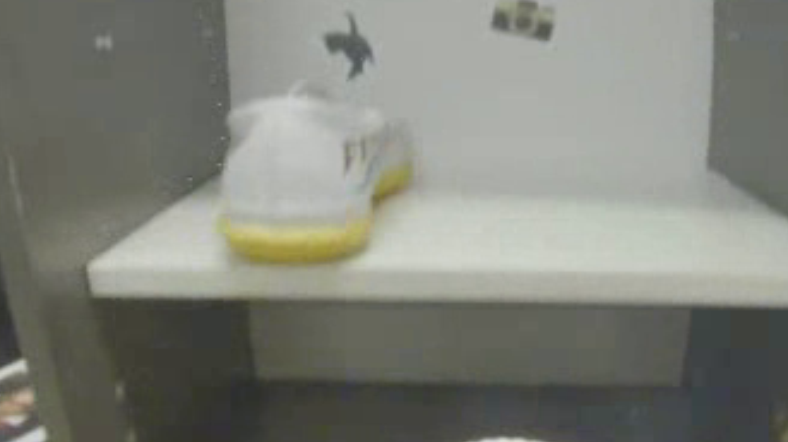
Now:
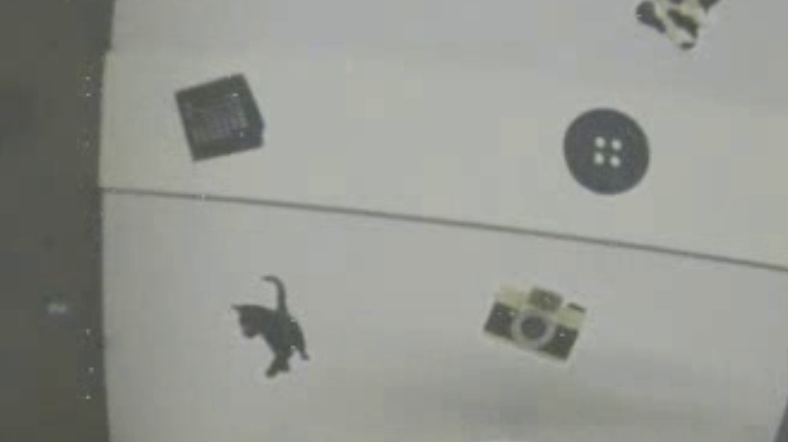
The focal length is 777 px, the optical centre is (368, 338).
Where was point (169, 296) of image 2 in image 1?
[275, 35]
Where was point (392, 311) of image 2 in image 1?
[429, 23]
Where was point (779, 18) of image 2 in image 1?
out of view
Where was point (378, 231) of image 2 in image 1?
out of view
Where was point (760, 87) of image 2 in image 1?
out of view
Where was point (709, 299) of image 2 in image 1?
out of view
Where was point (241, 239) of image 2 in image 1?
out of view
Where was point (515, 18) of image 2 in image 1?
out of view
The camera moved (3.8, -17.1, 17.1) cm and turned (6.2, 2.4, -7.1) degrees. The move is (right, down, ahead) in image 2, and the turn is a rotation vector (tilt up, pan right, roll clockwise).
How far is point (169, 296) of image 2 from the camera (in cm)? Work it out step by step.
In image 1: (275, 35)
Lens distortion: too large to triangulate
Depth ≈ 34.4 cm
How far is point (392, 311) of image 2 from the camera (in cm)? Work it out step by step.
In image 1: (429, 23)
Lens distortion: too large to triangulate
Depth ≈ 32.9 cm
